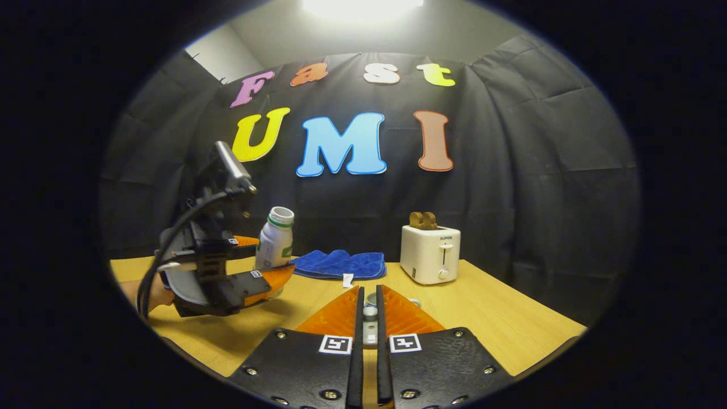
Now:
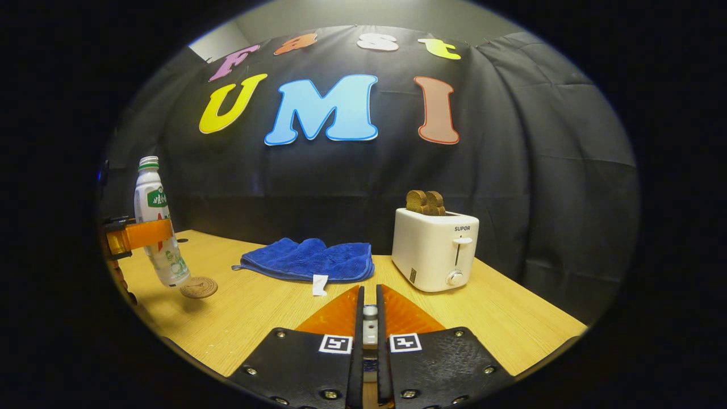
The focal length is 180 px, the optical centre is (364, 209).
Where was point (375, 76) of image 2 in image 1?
[382, 114]
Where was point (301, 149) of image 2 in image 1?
[327, 180]
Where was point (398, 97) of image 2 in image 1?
[402, 133]
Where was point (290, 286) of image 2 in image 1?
[325, 283]
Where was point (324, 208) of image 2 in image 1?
[347, 226]
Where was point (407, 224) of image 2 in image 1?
[409, 236]
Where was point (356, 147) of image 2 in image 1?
[370, 178]
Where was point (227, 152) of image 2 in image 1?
[262, 179]
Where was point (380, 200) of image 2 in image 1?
[390, 219]
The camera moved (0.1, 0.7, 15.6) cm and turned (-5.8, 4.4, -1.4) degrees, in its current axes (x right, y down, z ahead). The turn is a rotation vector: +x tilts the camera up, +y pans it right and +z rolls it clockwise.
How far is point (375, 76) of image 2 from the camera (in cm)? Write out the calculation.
In image 1: (382, 114)
Lens distortion: too large to triangulate
Depth by eye ≈ 47.6 cm
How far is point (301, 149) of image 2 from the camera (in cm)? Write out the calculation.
In image 1: (327, 180)
Lens distortion: too large to triangulate
Depth by eye ≈ 48.5 cm
